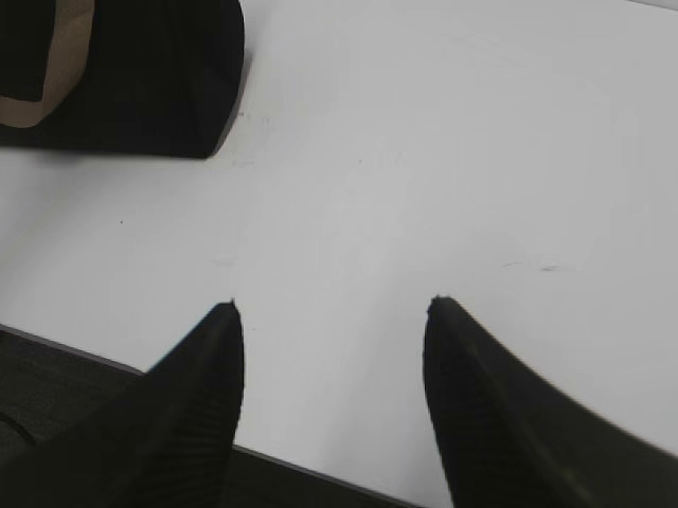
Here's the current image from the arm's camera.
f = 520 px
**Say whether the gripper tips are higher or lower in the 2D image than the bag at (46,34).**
The gripper tips are lower in the 2D image.

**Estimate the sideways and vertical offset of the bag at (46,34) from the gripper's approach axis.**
To line the gripper up with the bag at (46,34) in its own frame, it should move 19.6 centimetres left and 5.0 centimetres up.

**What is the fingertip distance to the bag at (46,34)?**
The straight-line distance between the gripper tips and the bag at (46,34) is 35.8 centimetres.

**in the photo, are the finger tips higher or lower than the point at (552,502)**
The finger tips are higher in the photo.

